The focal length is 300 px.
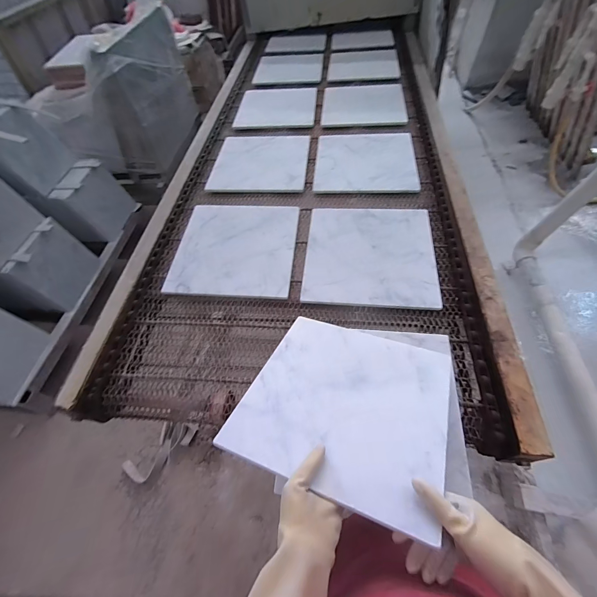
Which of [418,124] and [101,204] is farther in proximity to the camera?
[101,204]

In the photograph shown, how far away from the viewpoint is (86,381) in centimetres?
61.1

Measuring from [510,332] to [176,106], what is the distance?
7.152ft

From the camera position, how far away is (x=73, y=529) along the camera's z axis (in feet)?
3.495

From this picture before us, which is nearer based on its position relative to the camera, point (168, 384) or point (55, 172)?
point (168, 384)

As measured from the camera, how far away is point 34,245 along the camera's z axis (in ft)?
4.070

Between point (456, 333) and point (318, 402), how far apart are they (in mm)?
332

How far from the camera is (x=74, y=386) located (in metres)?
0.607

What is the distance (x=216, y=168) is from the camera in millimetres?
973

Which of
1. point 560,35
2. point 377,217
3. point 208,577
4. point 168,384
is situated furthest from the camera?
point 560,35

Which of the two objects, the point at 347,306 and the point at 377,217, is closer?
the point at 347,306

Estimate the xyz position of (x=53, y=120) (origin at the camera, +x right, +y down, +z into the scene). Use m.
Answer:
(-1.230, -0.893, 1.507)

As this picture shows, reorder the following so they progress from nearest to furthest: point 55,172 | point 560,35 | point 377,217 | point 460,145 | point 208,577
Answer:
point 377,217 < point 208,577 < point 55,172 < point 560,35 < point 460,145

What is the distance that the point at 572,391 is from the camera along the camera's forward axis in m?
1.115

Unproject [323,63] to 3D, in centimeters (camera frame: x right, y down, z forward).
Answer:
(11.2, -105.9, 135.7)

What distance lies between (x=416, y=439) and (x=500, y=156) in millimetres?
2315

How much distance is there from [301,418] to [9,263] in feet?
4.540

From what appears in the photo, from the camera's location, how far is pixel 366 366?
52.8cm

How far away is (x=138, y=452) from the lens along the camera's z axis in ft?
3.883

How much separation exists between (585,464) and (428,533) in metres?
1.187

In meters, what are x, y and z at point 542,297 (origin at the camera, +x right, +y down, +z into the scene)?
(1.062, -0.003, 1.310)

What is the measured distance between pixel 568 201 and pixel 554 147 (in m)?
0.607

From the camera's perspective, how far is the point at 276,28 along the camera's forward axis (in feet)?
5.230
